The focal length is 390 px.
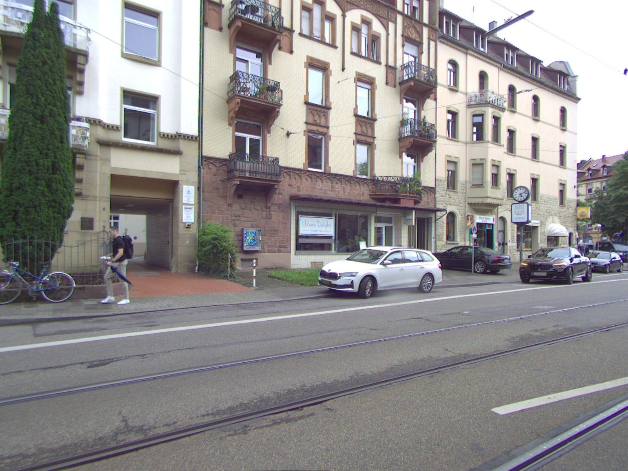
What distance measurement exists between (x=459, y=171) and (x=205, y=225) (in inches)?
779

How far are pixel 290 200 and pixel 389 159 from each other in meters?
7.77

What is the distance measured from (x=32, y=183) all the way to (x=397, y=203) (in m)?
18.6

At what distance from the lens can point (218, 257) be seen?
14.8m

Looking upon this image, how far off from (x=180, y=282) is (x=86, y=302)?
3903 mm

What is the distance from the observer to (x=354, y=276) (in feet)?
37.4

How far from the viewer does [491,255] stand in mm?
21510

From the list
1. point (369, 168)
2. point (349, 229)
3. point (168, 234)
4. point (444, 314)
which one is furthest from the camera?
point (349, 229)

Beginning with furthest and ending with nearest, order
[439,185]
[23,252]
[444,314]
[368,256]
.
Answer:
[439,185] > [368,256] > [23,252] > [444,314]

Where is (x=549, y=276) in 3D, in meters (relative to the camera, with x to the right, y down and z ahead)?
(10.48, 1.74, 17.76)

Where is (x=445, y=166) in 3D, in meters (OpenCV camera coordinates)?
(9.30, -4.69, 27.92)

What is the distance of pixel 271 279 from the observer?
46.2ft

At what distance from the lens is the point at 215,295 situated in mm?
10639

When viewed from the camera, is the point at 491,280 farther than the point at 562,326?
Yes

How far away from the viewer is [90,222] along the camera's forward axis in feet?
47.3

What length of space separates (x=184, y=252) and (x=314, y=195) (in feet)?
23.1

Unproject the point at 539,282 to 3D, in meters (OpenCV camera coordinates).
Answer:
(9.56, 1.92, 16.93)

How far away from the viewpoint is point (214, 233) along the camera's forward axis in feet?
48.4

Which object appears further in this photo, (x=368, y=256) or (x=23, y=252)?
(x=368, y=256)

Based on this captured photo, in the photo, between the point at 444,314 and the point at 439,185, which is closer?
the point at 444,314

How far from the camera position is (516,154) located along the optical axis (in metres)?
33.1

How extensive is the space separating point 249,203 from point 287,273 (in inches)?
208

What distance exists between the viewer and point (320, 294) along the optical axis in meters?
11.9
